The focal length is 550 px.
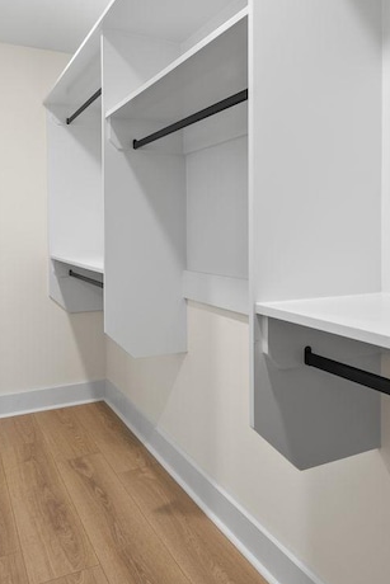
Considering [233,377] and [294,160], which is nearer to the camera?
[294,160]

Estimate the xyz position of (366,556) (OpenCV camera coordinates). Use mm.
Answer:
(420, 624, 1393)

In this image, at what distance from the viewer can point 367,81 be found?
43.6 inches

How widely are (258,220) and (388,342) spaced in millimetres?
381

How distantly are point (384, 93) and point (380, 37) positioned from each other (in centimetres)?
13

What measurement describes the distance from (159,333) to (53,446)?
1.13 metres

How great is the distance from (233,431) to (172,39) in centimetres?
154

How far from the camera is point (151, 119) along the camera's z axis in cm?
206

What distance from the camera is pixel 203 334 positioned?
2.21 m

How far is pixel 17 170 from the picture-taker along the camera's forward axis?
3402 millimetres

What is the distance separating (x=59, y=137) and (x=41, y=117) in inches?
8.5

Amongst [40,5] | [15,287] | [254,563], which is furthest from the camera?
[15,287]

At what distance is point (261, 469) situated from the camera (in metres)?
1.89

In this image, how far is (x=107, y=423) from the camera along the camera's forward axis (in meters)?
3.35

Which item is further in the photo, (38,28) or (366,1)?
(38,28)

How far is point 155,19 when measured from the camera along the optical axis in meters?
1.94

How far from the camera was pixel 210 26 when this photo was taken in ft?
6.46

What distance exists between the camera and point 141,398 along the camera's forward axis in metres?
3.05

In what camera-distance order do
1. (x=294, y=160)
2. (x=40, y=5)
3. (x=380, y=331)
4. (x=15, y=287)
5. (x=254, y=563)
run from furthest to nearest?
(x=15, y=287) > (x=40, y=5) > (x=254, y=563) > (x=294, y=160) > (x=380, y=331)

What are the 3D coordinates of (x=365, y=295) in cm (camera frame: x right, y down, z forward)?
(37, 0, 116)

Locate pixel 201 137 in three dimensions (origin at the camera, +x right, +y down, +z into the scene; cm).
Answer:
(3, -59, 203)

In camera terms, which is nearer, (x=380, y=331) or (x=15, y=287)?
(x=380, y=331)

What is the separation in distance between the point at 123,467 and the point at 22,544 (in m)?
0.61
